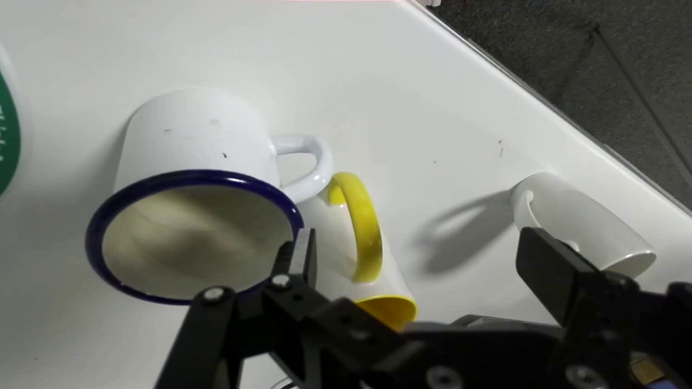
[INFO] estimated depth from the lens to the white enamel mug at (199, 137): 0.164 meters.
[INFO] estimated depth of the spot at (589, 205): 0.298 meters.
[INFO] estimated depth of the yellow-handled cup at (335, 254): 0.231 meters.
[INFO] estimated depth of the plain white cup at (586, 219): 0.288 meters.
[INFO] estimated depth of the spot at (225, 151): 0.161 meters.
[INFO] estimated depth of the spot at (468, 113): 0.263 meters.
